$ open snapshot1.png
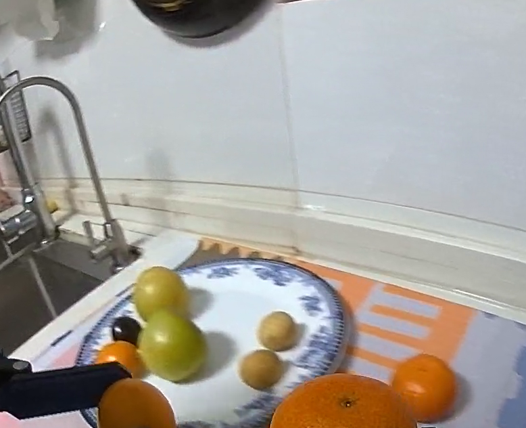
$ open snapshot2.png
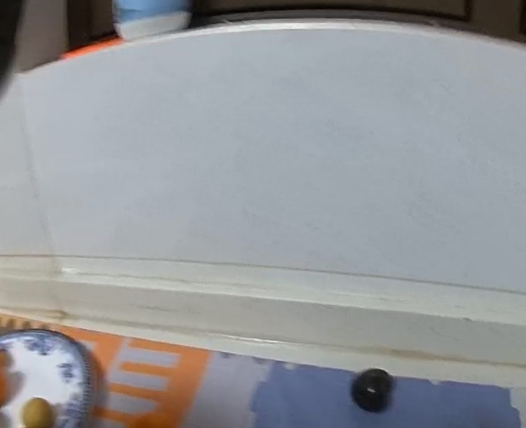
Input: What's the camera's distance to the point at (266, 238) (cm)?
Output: 32.0cm
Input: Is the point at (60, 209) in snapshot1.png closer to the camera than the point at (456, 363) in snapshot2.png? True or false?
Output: False
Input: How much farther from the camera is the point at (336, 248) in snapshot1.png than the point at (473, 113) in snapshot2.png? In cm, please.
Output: 14.9cm
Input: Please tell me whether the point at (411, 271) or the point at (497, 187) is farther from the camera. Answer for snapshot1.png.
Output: The point at (411, 271)
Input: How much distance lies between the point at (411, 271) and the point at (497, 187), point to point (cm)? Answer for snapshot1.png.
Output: 10.9cm
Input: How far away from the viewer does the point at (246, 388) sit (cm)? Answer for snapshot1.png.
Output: 25.4cm
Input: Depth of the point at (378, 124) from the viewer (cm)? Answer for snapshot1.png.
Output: 33.0cm
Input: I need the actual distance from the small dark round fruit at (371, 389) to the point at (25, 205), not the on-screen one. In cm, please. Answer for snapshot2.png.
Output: 36.4cm
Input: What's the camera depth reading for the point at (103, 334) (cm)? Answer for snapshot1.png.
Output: 33.0cm
